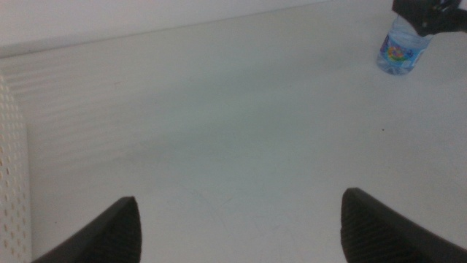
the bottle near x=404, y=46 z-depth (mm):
530
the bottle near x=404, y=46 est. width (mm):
62
